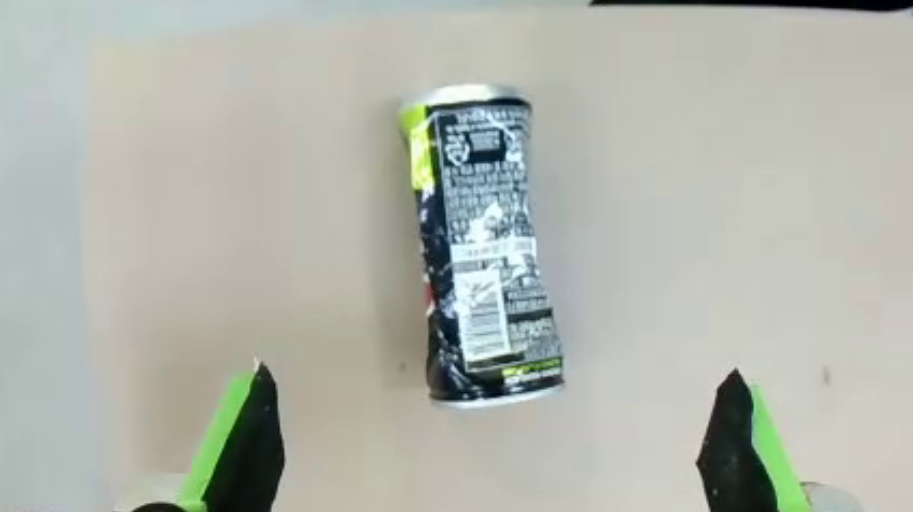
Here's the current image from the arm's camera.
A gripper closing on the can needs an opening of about 3.9 centimetres.
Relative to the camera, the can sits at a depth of 26.9 centimetres.
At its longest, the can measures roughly 11.2 centimetres.
